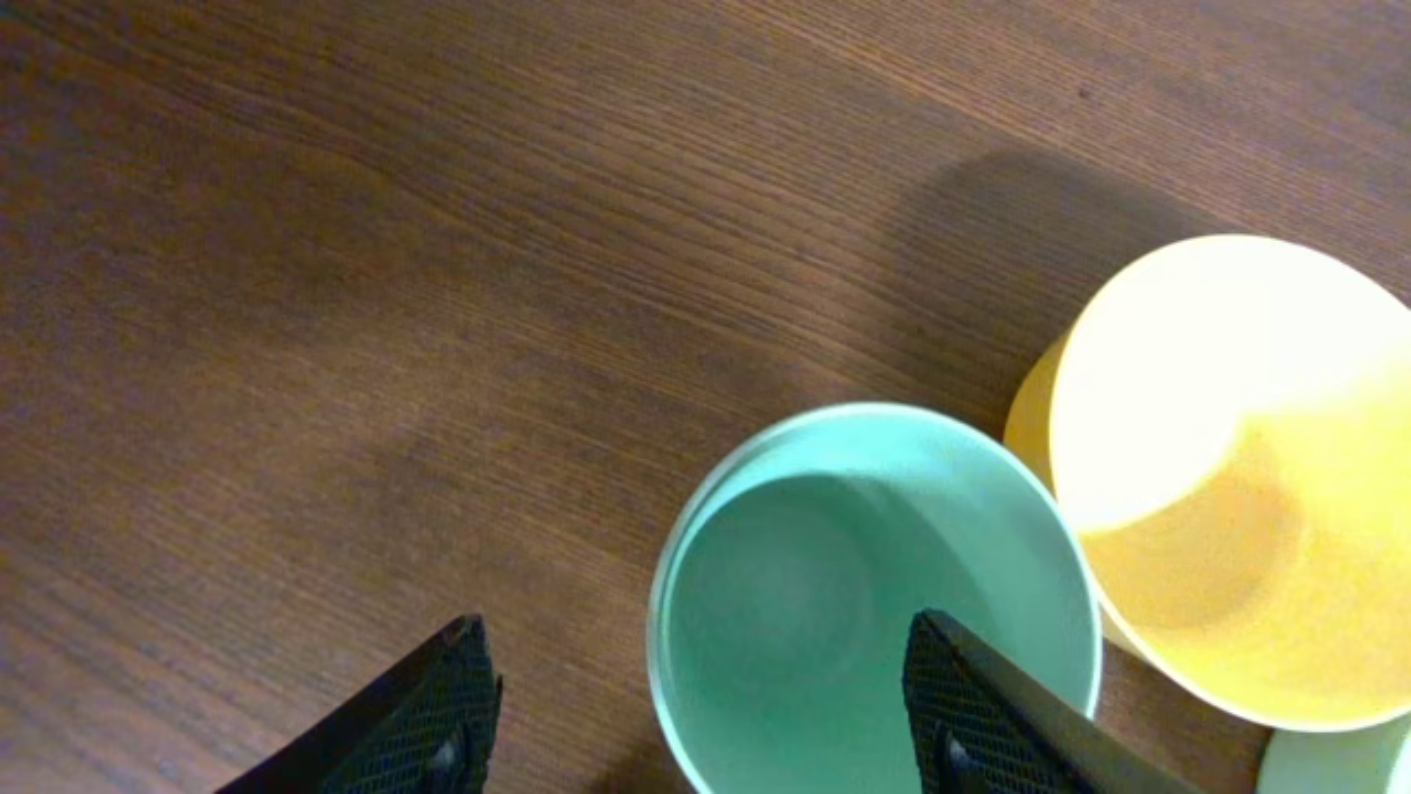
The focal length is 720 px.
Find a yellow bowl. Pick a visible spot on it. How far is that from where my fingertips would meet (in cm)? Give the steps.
Where the fingertips would meet: pixel (701, 652), depth ≈ 9.5 cm
Yellow bowl: pixel (1207, 428), depth ≈ 22.3 cm
Forward = object depth - fingertip depth = 22.3 - 9.5 = 12.8 cm
Right of the fingertips ≈ 15.7 cm
Down from the fingertips ≈ -2.4 cm
Distance = sqrt(forward^2 + right^2 + down^2) = sqrt(12.8^2 + 15.7^2 + (-2.4)^2) = 20.4 cm
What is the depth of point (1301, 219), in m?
0.25
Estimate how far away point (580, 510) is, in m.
0.20
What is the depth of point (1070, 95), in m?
0.25
